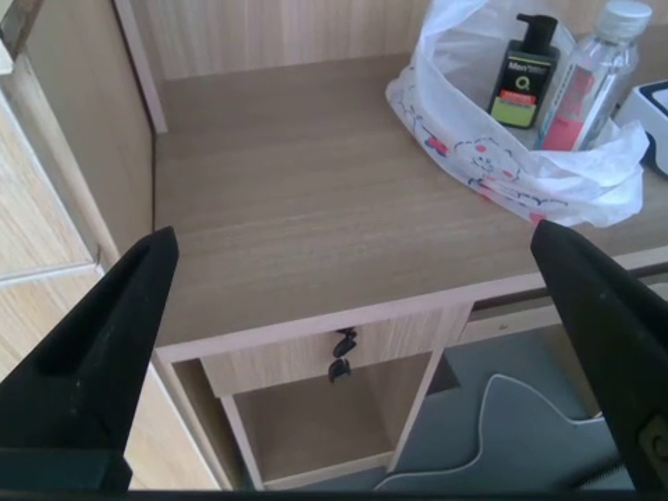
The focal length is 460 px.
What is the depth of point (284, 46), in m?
0.67
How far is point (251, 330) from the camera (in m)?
0.40
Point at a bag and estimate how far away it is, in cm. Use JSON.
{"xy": [571, 188], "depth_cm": 43.0}
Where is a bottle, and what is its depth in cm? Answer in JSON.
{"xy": [606, 50], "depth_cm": 39.5}
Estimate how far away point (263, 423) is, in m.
0.92
